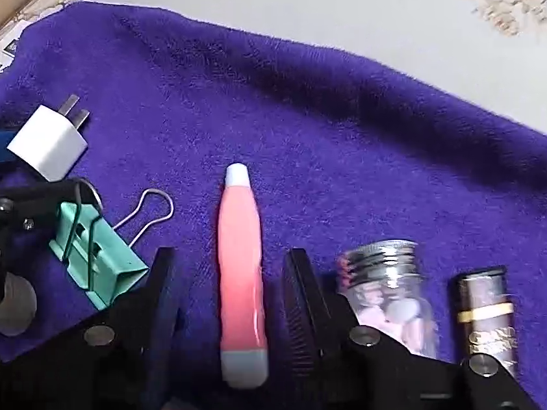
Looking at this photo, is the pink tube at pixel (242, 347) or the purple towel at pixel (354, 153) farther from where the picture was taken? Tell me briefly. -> Looks like the purple towel.
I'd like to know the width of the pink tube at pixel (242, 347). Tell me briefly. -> Looks like 1.5 centimeters.
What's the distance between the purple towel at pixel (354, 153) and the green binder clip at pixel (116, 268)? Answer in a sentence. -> I'd say 11.0 centimeters.
